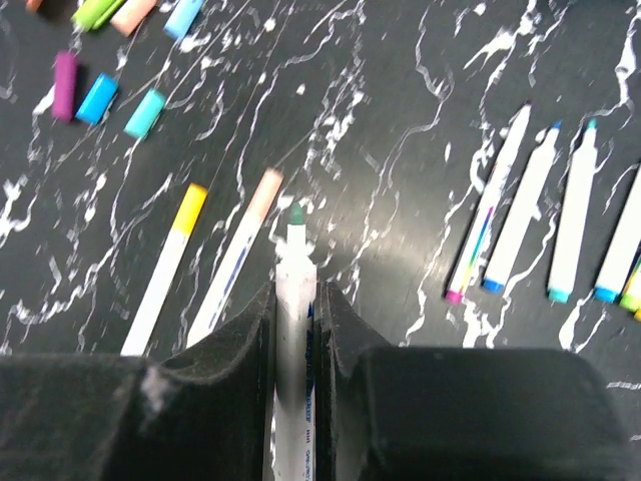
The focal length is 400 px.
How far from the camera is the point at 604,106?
24.5cm

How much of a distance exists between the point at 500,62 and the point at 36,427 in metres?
0.29

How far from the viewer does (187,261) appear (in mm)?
256

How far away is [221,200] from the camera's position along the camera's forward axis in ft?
0.84

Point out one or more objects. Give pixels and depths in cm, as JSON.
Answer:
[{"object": "uncapped white marker", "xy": [295, 246], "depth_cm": 13.9}]

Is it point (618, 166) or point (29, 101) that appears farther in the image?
point (29, 101)

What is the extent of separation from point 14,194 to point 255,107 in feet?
0.57

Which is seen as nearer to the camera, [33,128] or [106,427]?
[106,427]

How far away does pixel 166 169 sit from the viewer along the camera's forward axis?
0.26m

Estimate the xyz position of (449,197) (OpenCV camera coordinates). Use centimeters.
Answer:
(8.1, -2.9, 24.8)

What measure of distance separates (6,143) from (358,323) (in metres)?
0.29

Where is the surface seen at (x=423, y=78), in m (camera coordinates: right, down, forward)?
(0.065, -0.106, 0.251)

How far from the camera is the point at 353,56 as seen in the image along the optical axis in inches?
10.00

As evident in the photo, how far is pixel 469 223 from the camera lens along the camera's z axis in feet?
0.81

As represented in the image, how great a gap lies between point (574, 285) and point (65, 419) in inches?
10.88

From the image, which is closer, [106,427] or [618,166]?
[106,427]

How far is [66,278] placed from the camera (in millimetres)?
260

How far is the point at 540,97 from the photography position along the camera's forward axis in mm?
247
